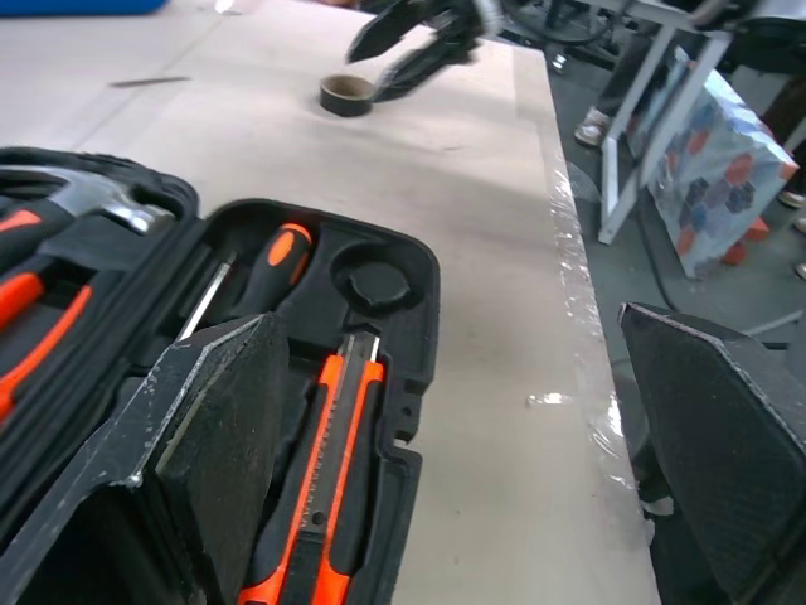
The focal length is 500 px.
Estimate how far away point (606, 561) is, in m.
0.209
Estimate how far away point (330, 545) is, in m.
0.181
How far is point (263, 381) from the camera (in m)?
0.084
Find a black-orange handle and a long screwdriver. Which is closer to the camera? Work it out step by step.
Black-orange handle: pixel (278, 267), depth ≈ 26.3 cm
Long screwdriver: pixel (304, 560), depth ≈ 17.5 cm
Comparison: 17.5 < 26.3
Closer to the camera: long screwdriver
